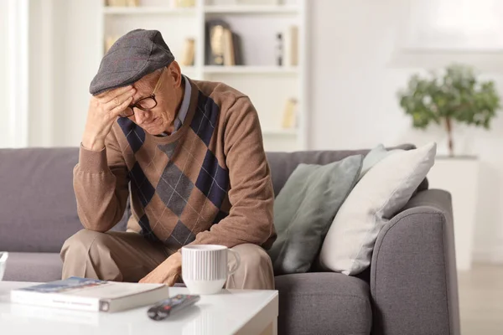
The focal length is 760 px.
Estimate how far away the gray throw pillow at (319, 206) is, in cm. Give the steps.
Opposite edges: (345, 157), (282, 274)
True span ≈ 40.4 cm
Span in pixels = √((345 − 282)² + (274 − 157)²) = 133 px
Distance = focal length × true span ÷ span in pixels = 760 × 40.4 ÷ 133 = 230.9 cm
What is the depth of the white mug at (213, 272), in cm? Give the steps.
Opposite edges: (181, 262), (240, 262)
True span ≈ 12.0 cm
Span in pixels = 240 − 181 = 59 px
Distance = focal length × true span ÷ span in pixels = 760 × 12.0 ÷ 59 = 154.6 cm
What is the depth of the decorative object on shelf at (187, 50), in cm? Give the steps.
Opposite edges: (190, 37), (187, 66)
True span ≈ 19.9 cm
Span in pixels = √((190 − 187)² + (66 − 37)²) = 29 px
Distance = focal length × true span ÷ span in pixels = 760 × 19.9 ÷ 29 = 521.5 cm
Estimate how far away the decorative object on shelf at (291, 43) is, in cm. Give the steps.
Opposite edges: (292, 25), (291, 66)
True span ≈ 27.9 cm
Span in pixels = √((292 − 291)² + (66 − 25)²) = 41 px
Distance = focal length × true span ÷ span in pixels = 760 × 27.9 ÷ 41 = 517.2 cm
